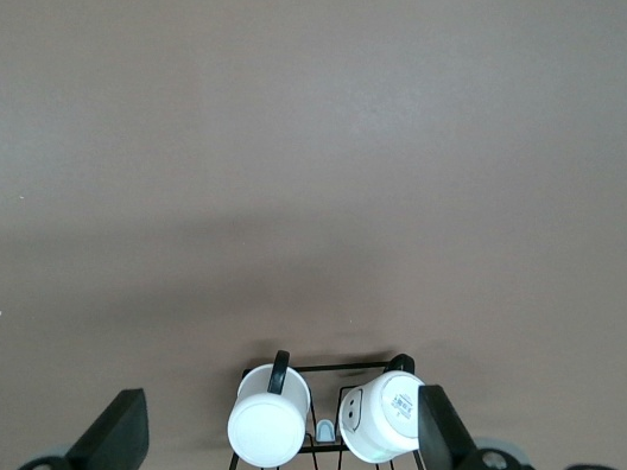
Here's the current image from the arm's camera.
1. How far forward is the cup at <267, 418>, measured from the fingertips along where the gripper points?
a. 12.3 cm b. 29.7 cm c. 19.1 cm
b.
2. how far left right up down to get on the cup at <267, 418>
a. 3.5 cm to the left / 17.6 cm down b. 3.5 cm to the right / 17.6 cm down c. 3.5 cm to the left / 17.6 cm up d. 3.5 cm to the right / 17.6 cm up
a.
